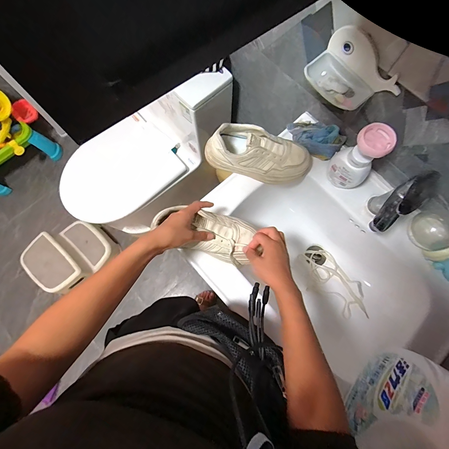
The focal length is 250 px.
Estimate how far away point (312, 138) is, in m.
0.58
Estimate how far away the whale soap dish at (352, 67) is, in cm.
46.4
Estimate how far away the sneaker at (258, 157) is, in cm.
57.2
